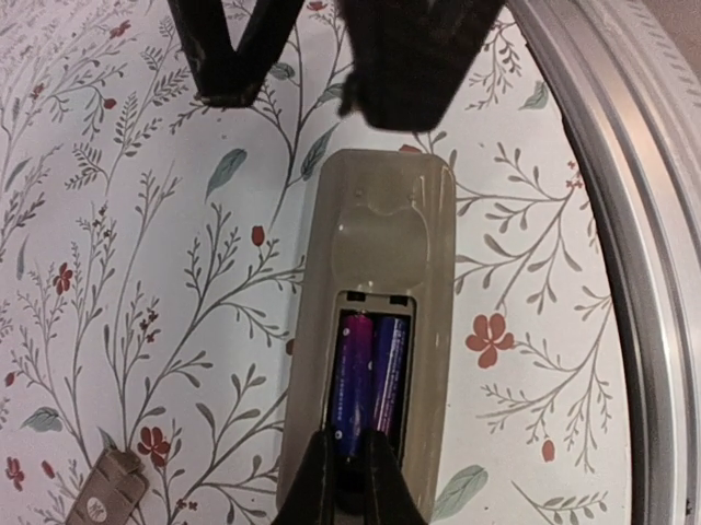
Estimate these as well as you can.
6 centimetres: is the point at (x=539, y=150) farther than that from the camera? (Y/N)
Y
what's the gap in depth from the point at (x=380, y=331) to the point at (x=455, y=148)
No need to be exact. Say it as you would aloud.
four centimetres
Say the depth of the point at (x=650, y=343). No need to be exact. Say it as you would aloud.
twelve centimetres
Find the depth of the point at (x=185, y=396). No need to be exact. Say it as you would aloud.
twelve centimetres
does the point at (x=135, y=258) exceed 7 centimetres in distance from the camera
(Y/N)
Y
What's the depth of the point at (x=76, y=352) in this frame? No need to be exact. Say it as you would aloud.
thirteen centimetres
